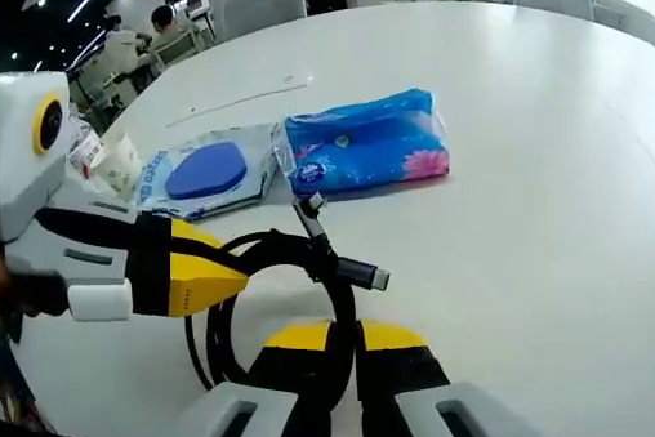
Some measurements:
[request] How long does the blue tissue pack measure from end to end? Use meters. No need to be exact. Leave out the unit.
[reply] 0.13
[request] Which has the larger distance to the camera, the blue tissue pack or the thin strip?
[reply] thin strip
